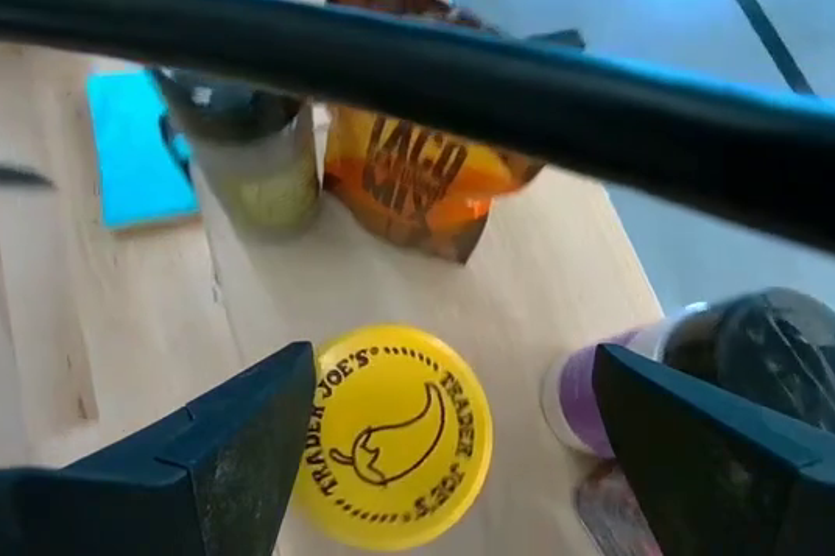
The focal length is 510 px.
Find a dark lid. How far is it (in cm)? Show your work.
Location: (220, 109)
Endpoints: (163, 97), (288, 122)
Span in the image = √((288 − 163)² + (122 − 97)²) = 127 px
Real span ≈ 3.4 cm
Distance = focal length × real span / span in the image = 510 × 3.4 / 127 = 13.7 cm
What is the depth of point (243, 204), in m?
0.187
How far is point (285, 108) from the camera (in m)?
0.147
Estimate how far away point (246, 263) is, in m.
0.223
